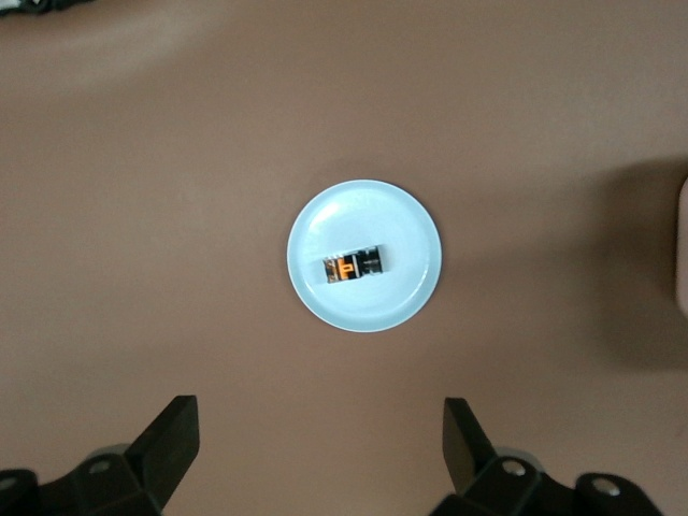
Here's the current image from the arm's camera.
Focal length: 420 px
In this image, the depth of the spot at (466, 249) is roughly 510 mm.
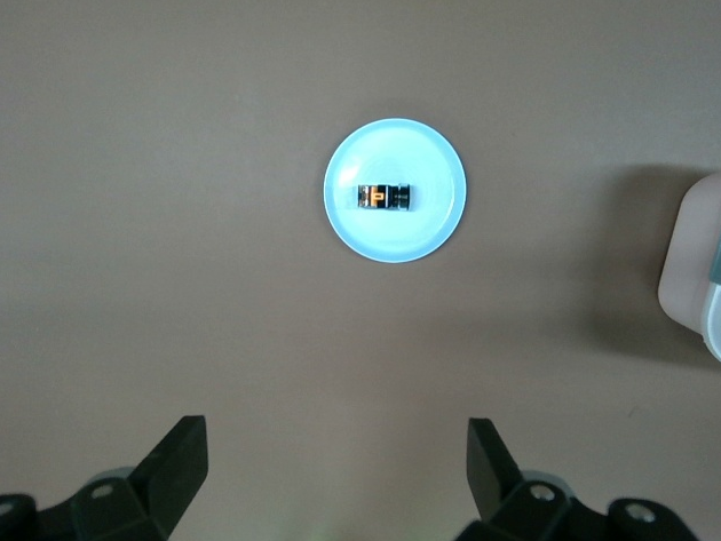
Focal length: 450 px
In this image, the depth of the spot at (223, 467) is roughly 684 mm.
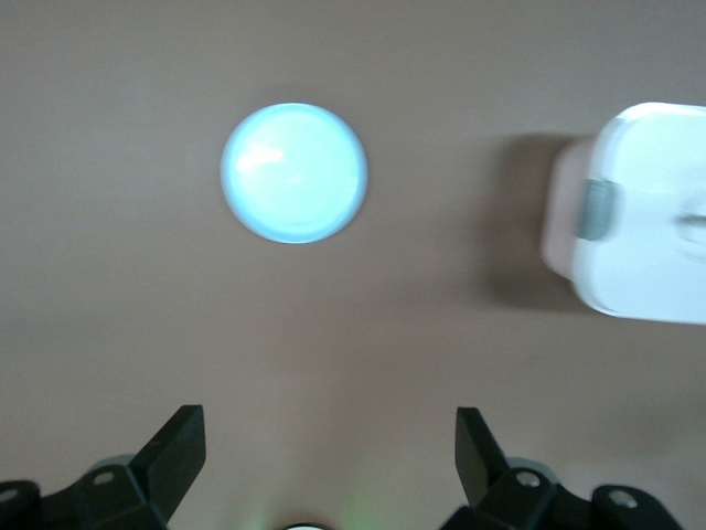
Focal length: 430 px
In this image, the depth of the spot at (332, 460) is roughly 688 mm.
